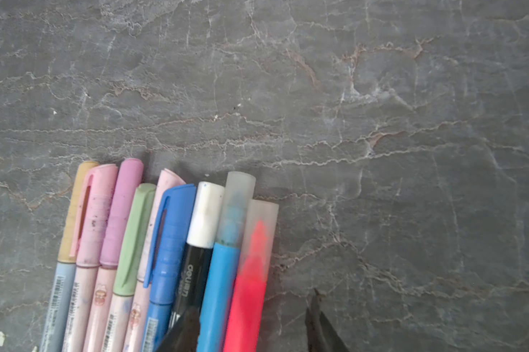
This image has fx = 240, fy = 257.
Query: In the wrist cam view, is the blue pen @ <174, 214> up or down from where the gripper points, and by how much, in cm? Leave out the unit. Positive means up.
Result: 1.7
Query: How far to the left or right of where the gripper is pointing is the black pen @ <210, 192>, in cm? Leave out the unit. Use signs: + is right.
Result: -2.0
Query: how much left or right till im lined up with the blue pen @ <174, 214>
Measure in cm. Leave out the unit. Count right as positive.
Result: -3.9
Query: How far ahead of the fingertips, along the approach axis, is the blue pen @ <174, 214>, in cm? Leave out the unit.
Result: 4.6
